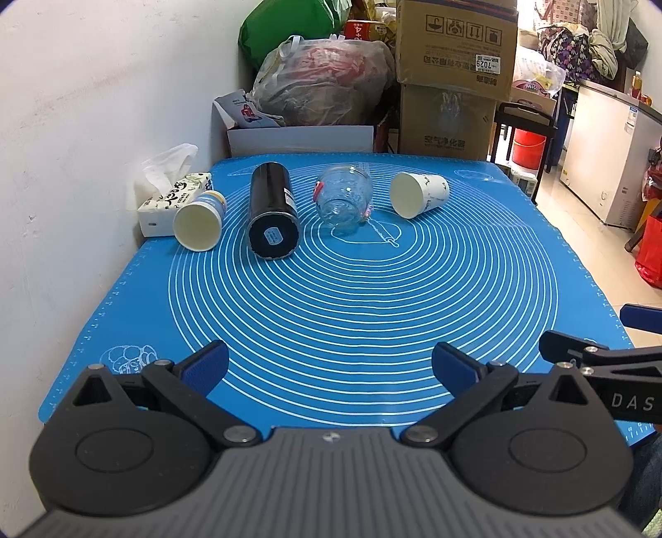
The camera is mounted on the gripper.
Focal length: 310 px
Please report the distance between the lens and the black flask located at column 273, row 211.
~340 millimetres
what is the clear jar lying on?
it's lying on the blue mat.
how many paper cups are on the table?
there are two paper cups.
The surface at column 527, row 152 or the surface at column 308, row 85, which one's closer?
the surface at column 308, row 85
How far from the camera would you say the tissue box located at column 172, row 199 is?
~404 millimetres
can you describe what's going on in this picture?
a gripper is reaching over a table covered with a blue mat that has white rings printed on it. a few containers are lying on their sides near the far end, with a tissue box by the wall. behind the table there are cardboard boxes and stuffed plastic bags.
Out of the white printed paper cup located at column 418, row 195 and the blue mat located at column 352, row 311, which one is the farther away?
the white printed paper cup
